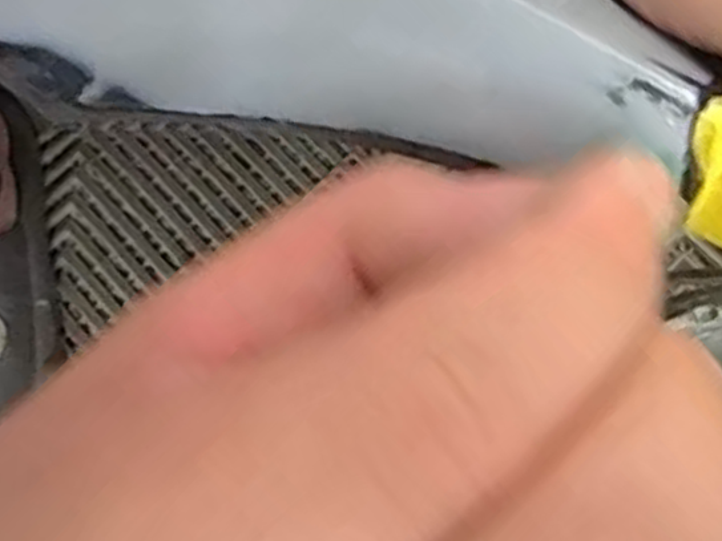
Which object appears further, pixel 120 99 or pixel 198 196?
pixel 198 196

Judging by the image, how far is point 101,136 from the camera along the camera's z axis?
66.4cm

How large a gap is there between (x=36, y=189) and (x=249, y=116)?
0.54 m

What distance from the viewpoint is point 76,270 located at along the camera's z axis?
25.30 inches

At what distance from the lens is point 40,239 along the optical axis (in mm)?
635

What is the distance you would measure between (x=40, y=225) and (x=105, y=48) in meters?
0.52

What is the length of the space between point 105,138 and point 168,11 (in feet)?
1.77

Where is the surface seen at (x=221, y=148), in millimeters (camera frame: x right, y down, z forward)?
(-97, -87, 653)

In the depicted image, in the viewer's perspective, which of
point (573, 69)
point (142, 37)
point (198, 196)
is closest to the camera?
point (573, 69)

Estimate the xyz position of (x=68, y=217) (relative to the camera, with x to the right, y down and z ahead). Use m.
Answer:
(-0.199, -0.039, 0.654)

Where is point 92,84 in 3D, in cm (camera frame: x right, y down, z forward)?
(-4.6, -3.2, 15.9)

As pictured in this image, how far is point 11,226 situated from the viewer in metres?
0.61

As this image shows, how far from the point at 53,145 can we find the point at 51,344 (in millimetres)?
147

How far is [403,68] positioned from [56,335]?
53.1 centimetres

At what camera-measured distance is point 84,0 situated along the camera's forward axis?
0.492 feet

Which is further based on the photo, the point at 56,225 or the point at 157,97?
the point at 56,225

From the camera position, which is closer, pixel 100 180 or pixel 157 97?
pixel 157 97

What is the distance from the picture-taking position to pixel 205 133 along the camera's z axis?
0.65 metres

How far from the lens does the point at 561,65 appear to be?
12.1 centimetres

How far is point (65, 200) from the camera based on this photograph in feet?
2.15

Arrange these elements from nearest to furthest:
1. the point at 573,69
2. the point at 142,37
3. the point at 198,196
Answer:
1. the point at 573,69
2. the point at 142,37
3. the point at 198,196

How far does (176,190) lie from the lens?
0.65m

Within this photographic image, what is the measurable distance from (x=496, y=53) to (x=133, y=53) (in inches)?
2.47
